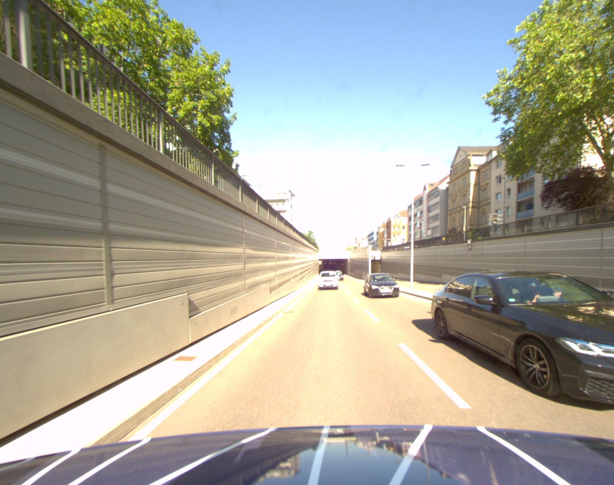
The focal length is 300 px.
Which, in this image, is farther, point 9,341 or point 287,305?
point 287,305

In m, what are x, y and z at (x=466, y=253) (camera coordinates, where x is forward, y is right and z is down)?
(29.95, 16.56, 1.16)

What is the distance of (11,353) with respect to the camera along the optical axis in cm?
277

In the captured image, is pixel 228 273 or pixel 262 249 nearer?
pixel 228 273

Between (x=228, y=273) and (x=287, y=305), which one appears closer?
(x=228, y=273)

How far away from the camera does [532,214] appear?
40.9 meters

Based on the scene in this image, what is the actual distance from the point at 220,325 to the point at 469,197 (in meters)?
61.4

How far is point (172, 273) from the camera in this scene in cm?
550

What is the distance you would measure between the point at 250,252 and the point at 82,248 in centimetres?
714

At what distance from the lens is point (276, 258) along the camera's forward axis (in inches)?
622

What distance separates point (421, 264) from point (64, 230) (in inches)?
1824

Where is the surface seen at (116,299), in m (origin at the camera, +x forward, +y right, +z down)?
(4.08, -2.49, 0.77)

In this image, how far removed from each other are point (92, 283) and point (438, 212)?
7790 cm

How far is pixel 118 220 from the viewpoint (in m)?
4.24

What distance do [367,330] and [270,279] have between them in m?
6.88

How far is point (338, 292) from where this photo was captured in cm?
2334

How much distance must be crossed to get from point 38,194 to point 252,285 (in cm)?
787

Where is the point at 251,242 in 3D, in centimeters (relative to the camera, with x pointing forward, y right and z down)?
(1083, -191, 5)

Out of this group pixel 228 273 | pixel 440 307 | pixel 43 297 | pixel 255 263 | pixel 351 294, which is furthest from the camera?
pixel 351 294

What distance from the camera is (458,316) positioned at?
5263mm

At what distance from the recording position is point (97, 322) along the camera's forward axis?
3.73m

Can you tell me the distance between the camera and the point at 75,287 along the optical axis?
11.4ft

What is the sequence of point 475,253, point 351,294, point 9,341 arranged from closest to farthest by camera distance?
point 9,341 → point 351,294 → point 475,253
